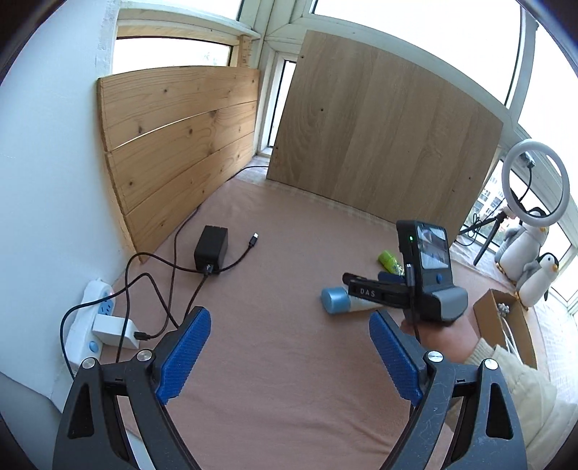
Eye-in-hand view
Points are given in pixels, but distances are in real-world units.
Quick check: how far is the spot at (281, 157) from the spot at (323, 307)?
The segment joining the spot at (281, 157) and the spot at (323, 307) has a length of 0.371 metres.
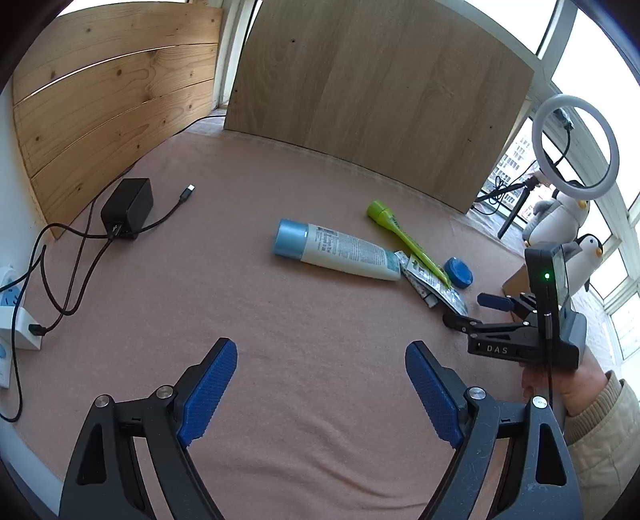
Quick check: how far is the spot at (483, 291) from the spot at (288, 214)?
The segment joining the spot at (483, 291) and the spot at (288, 214) has a length of 0.314 metres.
